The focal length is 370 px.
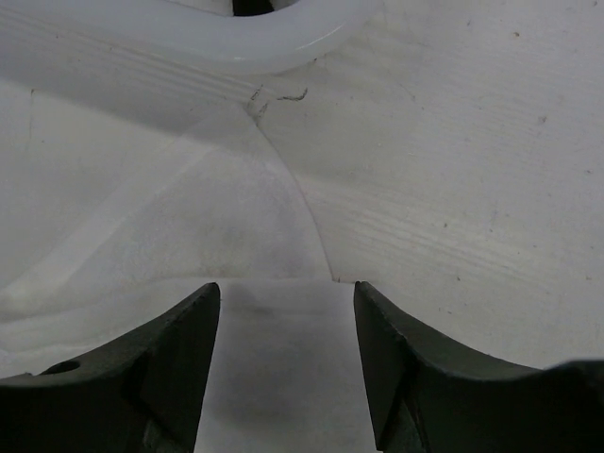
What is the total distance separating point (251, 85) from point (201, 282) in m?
0.11

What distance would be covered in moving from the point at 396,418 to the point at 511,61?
0.18 meters

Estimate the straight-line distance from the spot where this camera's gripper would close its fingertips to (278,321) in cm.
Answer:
4.7

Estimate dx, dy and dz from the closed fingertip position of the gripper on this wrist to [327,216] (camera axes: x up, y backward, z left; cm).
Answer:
(3.1, -4.0, -1.8)

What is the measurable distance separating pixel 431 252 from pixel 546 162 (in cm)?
7.3

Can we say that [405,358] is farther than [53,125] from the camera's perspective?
No

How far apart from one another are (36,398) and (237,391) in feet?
0.51

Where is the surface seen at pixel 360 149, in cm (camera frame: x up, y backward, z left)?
(4.1, -18.8, -2.6)

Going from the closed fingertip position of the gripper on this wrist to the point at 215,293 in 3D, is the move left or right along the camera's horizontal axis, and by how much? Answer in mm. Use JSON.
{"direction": "left", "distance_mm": 28}

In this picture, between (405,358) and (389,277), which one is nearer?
(405,358)

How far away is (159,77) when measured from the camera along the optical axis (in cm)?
19.4

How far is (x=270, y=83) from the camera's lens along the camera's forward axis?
19.1cm

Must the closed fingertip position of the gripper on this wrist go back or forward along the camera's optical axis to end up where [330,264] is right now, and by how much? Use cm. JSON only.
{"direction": "forward", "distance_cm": 3.9}

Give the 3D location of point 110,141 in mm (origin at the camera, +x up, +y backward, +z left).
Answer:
(47, -195, 105)

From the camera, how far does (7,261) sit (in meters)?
0.20

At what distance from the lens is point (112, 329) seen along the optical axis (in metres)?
0.19

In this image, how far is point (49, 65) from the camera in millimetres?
197

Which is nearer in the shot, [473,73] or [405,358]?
[405,358]

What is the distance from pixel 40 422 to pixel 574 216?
21.6cm

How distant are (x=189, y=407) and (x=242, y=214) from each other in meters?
0.10

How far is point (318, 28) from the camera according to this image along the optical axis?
0.284ft

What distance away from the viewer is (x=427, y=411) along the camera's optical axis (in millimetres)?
66

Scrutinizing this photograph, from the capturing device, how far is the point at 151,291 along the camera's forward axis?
0.19 metres

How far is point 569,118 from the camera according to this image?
7.16 inches

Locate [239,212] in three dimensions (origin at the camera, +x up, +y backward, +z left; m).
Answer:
(0.009, -0.191, 0.036)
